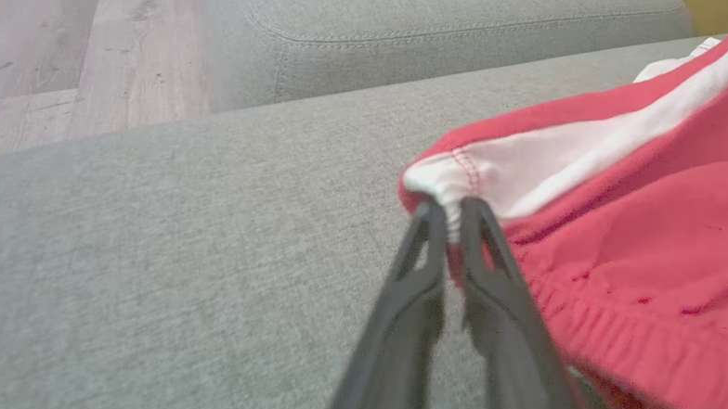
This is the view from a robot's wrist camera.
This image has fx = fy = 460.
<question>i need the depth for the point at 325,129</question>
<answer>It's about 0.220 m away.</answer>
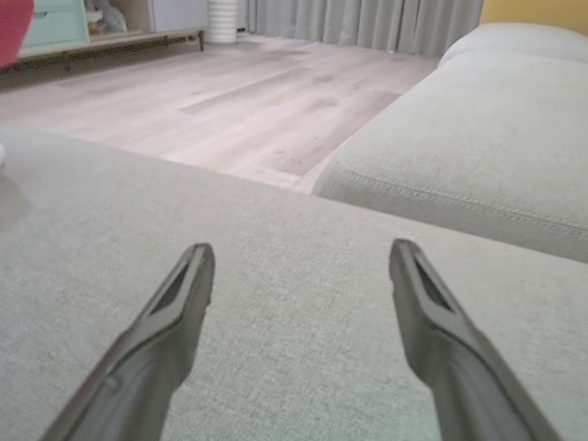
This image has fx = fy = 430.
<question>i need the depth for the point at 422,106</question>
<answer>It's about 0.704 m away.</answer>
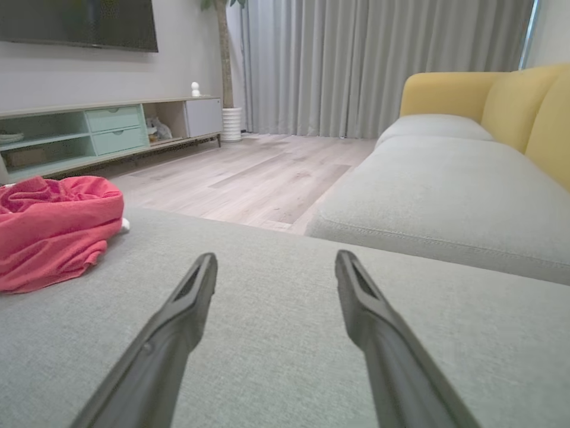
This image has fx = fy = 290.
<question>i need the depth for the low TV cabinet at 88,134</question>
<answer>It's about 1.875 m away.</answer>
